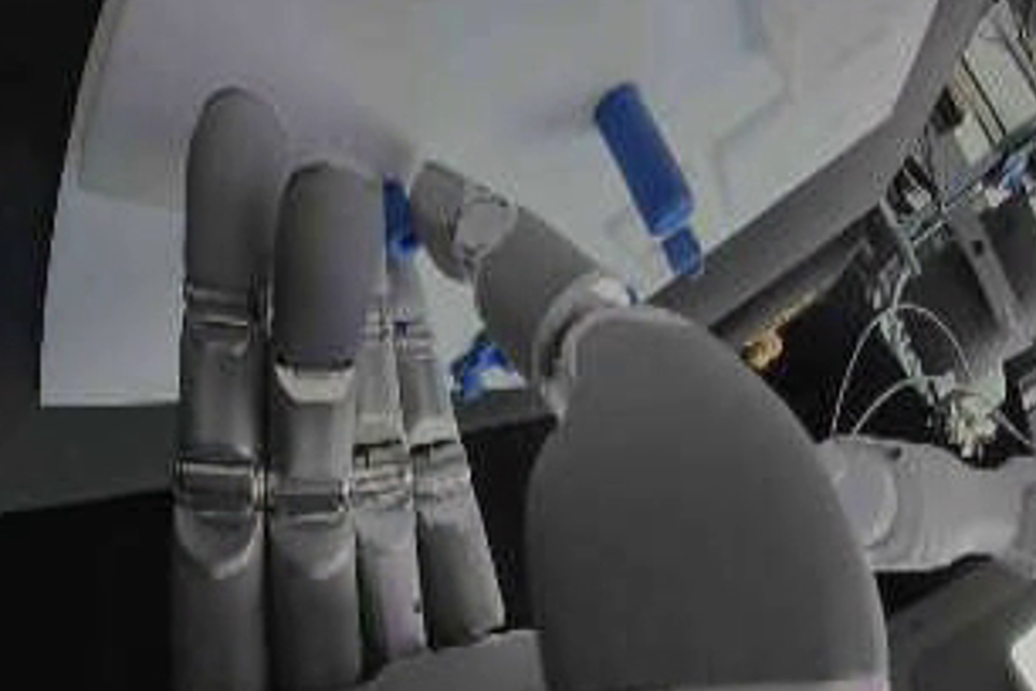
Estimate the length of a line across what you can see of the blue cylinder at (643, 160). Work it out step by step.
Physical size ≈ 4.2 cm
Opposite edges: (609, 92), (677, 228)
Apparent size = sqrt((677 - 609)^2 + (228 - 92)^2) = 152 px
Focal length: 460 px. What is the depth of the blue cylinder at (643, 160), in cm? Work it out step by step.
Depth = focal length * physical size / apparent size = 460 * 4.2 / 152 = 12.7 cm
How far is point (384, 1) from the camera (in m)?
0.083
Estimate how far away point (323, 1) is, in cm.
7.6
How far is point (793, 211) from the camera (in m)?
0.389
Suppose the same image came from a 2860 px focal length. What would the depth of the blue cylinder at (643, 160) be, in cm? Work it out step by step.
Depth = focal length * physical size / apparent size = 2860 * 4.2 / 152 = 79.0 cm
